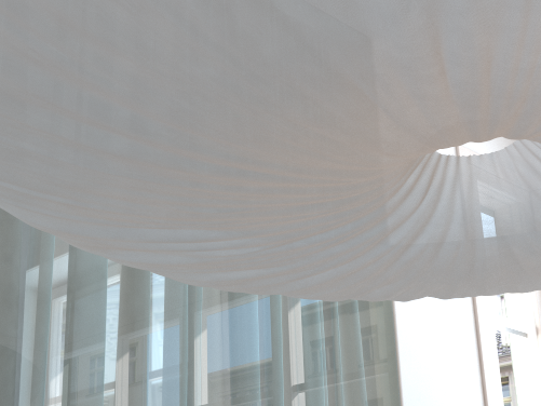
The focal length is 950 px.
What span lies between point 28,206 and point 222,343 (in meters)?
1.22

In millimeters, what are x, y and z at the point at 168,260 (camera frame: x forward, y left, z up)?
(1360, 145, -83)

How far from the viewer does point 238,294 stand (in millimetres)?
2483

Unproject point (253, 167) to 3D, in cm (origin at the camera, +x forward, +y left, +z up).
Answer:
(103, 2, 4)

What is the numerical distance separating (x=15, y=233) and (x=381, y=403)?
1258mm

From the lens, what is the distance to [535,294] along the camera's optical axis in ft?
11.9

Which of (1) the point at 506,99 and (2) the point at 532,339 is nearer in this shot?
(1) the point at 506,99

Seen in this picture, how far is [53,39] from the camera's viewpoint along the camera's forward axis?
0.86 metres

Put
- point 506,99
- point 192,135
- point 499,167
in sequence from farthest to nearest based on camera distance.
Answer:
point 499,167, point 192,135, point 506,99

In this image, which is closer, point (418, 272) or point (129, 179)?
point (129, 179)

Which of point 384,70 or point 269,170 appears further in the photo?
point 269,170

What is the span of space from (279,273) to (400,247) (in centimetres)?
18

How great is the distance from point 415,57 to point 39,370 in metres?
1.38

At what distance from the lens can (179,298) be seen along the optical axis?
233 centimetres

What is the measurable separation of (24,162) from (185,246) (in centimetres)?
28

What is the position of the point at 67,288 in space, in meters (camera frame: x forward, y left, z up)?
(2.10, 0.45, -0.19)

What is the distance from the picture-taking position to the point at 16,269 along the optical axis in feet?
6.61

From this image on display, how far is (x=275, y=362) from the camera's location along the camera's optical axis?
8.23 feet

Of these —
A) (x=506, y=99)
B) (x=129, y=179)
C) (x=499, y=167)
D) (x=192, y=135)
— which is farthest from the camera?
(x=499, y=167)

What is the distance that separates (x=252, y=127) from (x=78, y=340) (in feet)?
4.12

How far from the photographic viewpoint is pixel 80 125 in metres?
0.99

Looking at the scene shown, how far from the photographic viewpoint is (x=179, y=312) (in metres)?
2.32

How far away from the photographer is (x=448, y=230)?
1287 millimetres
